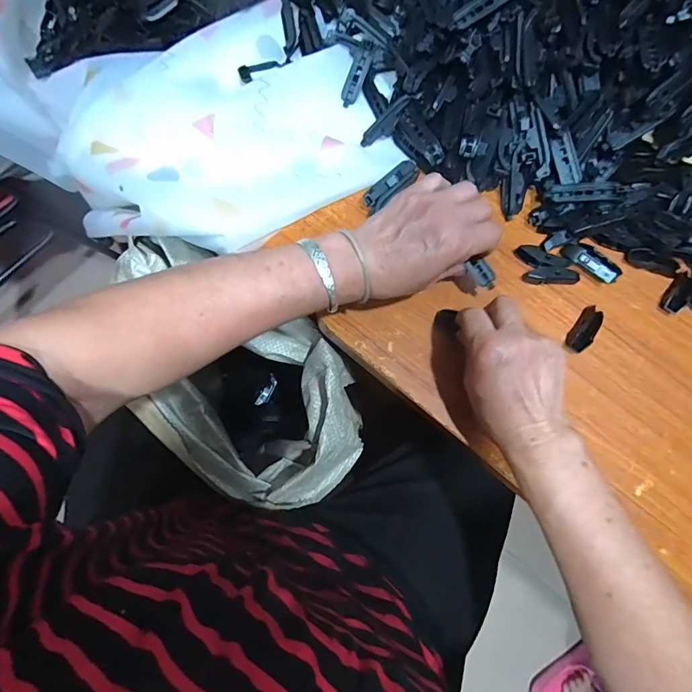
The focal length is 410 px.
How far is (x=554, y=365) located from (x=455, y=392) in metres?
0.102

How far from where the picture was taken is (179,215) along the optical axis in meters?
0.413

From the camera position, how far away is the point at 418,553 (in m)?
0.439

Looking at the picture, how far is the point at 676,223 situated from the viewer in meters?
0.398

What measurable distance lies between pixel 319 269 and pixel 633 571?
0.290 metres

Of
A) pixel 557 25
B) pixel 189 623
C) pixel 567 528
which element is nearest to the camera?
pixel 189 623

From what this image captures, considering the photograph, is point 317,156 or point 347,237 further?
point 317,156

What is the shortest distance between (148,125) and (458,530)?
54.7cm

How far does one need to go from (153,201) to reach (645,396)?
51.7 cm

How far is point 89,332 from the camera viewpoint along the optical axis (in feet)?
0.793

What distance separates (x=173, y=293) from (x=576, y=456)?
0.303m

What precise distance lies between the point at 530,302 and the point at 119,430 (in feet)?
1.519

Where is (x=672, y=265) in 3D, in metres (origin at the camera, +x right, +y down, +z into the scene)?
(0.336, -0.083, 0.422)

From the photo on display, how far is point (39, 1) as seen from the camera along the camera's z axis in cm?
47.1

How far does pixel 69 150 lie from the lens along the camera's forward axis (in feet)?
1.459

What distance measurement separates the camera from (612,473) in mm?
369

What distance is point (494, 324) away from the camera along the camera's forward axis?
324 millimetres

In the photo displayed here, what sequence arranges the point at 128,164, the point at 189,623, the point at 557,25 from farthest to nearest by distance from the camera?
the point at 128,164
the point at 557,25
the point at 189,623

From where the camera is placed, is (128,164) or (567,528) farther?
(128,164)

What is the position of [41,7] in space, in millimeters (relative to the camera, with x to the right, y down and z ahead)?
(-351, -392, 474)

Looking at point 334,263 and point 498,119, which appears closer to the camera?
point 334,263

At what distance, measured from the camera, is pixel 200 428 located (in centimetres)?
48.0

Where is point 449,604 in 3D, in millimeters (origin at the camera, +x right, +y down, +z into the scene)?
(105, 261, 413)
